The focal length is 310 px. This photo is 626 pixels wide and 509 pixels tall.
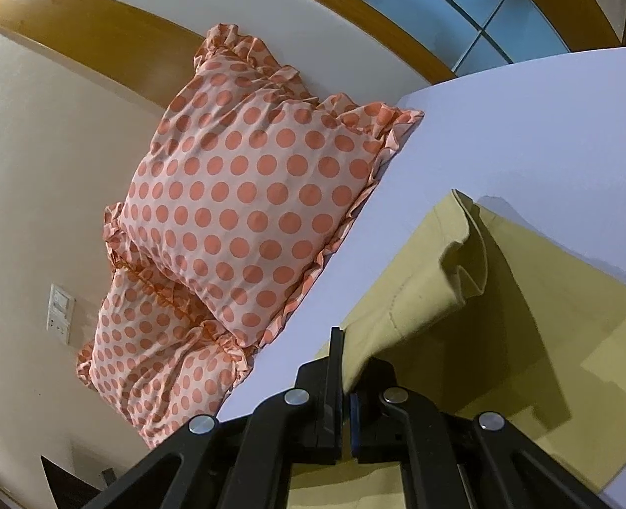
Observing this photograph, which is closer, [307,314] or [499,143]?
[499,143]

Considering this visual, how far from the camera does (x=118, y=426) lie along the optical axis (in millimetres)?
732

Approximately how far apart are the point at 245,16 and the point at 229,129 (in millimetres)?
300

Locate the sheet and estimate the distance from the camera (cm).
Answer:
(569,133), 13.6 cm

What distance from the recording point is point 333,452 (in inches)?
2.62

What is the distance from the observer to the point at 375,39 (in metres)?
0.517

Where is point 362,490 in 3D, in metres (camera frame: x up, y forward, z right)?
(-0.142, 0.142, 0.025)

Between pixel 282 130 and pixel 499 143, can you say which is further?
pixel 282 130

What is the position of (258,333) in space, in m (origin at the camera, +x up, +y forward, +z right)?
(-0.120, 0.453, -0.084)

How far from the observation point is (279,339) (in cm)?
41.9

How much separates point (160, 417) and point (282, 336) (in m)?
0.413

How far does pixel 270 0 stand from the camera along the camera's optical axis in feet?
1.509

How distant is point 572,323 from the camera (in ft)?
0.308

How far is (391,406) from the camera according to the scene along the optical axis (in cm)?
7.3

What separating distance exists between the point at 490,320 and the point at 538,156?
12.1 cm

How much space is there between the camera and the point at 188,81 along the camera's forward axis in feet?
1.617

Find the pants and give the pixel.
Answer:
(425,273)

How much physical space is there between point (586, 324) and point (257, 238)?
0.365 m

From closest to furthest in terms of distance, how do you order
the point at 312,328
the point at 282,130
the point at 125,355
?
the point at 312,328, the point at 282,130, the point at 125,355

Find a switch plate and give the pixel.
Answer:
[59, 312]
